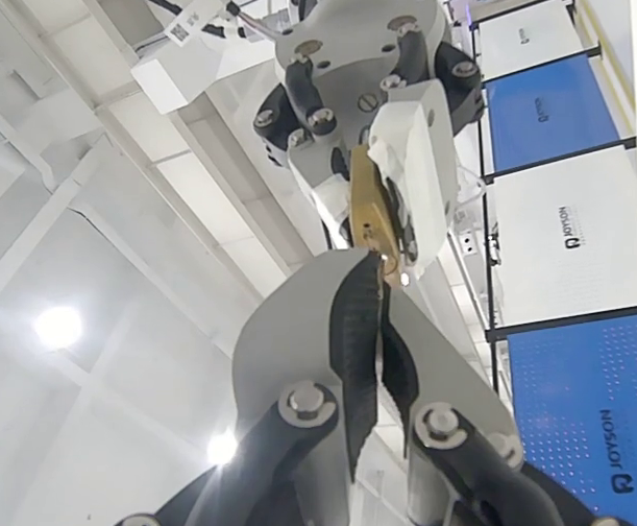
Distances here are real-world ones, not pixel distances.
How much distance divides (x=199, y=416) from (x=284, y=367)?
4.747 meters

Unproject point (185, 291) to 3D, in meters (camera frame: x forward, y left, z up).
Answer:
(4.781, 1.219, -0.269)

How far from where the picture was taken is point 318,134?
180 mm

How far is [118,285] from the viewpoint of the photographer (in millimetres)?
4235

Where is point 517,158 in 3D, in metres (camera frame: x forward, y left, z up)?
(3.749, -1.537, 0.819)

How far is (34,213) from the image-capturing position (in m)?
3.857

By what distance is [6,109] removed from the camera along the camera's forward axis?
3.896 meters

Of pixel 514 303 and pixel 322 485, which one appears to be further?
pixel 514 303

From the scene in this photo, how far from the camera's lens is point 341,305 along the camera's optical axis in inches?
4.30

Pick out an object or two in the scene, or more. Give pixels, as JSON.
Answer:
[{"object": "key", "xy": [389, 272]}]

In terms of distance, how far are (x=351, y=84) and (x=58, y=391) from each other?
13.334ft

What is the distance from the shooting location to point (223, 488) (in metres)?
0.077

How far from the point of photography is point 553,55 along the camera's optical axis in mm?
4410

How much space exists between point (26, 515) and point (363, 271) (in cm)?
409.3

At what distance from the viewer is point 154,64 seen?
4.212 m

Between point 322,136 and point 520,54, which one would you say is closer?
point 322,136

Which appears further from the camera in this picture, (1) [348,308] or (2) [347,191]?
(2) [347,191]

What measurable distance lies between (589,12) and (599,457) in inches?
156.87
